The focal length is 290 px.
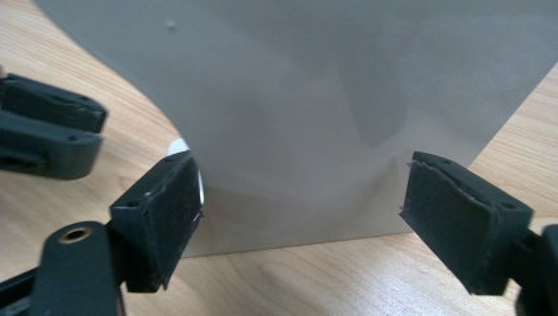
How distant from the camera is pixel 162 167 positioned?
0.268ft

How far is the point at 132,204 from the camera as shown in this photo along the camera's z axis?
0.065 meters

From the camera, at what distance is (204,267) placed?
0.136 meters

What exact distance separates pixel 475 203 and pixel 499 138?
19.9 centimetres

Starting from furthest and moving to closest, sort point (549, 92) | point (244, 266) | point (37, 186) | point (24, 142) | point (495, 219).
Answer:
1. point (549, 92)
2. point (37, 186)
3. point (244, 266)
4. point (24, 142)
5. point (495, 219)

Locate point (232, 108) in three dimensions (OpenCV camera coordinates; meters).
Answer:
(-0.013, -0.013, 0.078)

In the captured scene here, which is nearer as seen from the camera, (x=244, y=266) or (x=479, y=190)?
(x=479, y=190)

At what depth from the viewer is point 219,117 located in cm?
7.9

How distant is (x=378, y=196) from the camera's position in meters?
0.122

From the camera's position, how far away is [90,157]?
0.123 m

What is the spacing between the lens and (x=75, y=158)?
0.391 feet

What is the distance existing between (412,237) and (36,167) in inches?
7.11

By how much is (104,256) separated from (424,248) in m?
0.151

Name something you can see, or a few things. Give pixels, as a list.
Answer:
- upright wall [316,132]

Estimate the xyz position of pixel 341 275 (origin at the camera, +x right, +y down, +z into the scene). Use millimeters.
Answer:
(31, 57, 139)

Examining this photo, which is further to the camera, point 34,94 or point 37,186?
point 37,186

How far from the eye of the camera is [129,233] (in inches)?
2.52

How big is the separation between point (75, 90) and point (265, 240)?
7.71 inches
